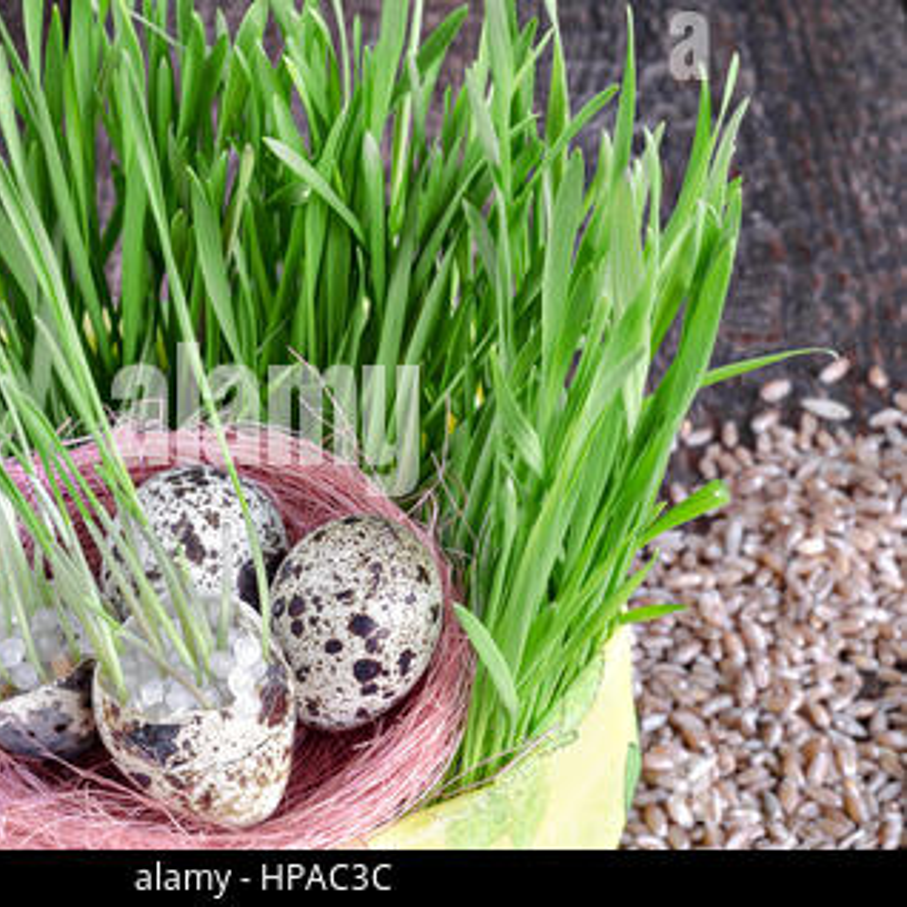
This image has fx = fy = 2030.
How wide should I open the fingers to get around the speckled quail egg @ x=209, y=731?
26 mm
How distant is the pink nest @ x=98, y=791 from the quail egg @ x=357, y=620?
Just about 43 mm.
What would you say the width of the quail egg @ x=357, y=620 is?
About 24 mm, judging by the image.
